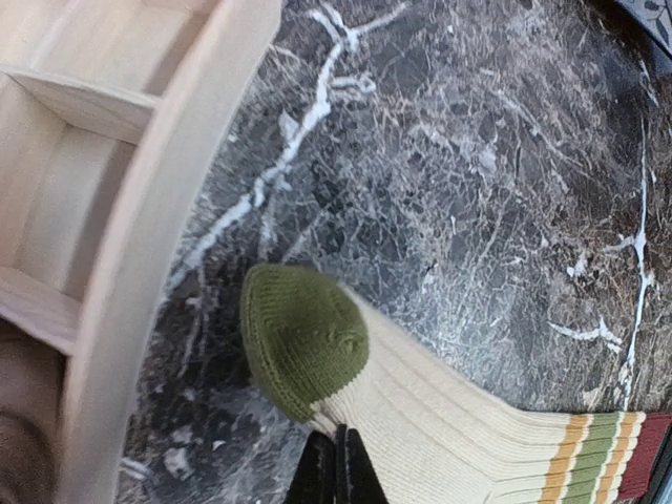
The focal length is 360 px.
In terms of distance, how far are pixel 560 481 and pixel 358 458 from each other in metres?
0.170

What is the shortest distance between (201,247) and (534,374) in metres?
0.171

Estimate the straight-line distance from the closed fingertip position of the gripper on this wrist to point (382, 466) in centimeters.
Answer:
5.2

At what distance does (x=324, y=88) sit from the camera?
15.1 centimetres

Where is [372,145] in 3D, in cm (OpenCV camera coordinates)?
(2.0, -4.7, 15.2)

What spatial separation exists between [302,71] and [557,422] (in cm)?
22.2

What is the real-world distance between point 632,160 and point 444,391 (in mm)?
202

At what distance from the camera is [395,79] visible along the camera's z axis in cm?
15.6

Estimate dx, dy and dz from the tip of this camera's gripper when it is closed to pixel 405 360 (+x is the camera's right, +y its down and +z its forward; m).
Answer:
(0.029, -0.011, 0.046)

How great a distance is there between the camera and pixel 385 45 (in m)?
0.157

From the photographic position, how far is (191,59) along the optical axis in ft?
0.300

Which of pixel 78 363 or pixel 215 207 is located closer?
pixel 78 363

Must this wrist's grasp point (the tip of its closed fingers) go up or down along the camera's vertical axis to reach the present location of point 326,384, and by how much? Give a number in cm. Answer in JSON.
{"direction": "up", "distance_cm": 1.8}

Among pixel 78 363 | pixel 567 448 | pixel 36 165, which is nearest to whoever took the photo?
pixel 78 363

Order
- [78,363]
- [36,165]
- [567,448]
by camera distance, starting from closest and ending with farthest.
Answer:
[78,363], [36,165], [567,448]

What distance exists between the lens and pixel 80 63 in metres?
0.119

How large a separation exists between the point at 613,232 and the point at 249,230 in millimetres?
206

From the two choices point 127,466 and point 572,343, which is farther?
point 572,343

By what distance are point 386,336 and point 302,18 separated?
6.07 inches

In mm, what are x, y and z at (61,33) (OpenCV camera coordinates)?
(-107, -89, 98)

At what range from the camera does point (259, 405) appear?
0.139 metres

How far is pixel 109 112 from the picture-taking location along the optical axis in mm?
102

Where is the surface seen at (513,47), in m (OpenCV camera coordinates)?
(0.110, -0.121, 0.169)

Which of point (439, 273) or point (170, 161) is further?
point (439, 273)

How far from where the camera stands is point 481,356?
153mm

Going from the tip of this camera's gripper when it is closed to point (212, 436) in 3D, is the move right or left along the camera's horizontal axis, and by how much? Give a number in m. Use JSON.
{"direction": "left", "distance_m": 0.051}

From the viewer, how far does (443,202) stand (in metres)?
0.155
